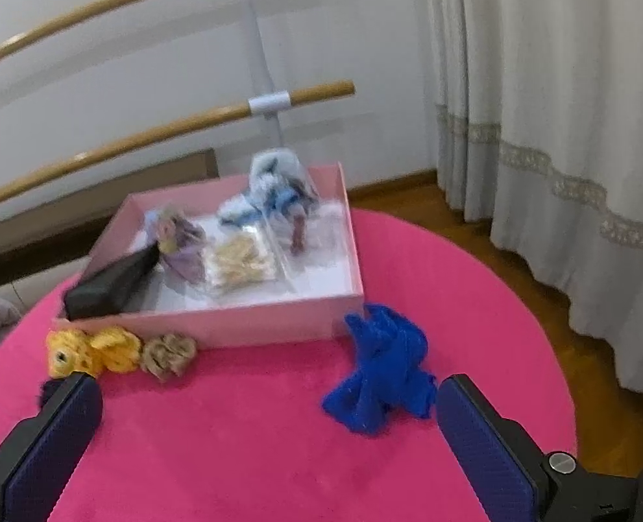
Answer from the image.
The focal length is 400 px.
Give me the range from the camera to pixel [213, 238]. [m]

0.455

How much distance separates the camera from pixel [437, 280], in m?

0.361

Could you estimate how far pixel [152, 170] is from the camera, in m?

1.395

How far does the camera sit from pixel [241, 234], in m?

0.393

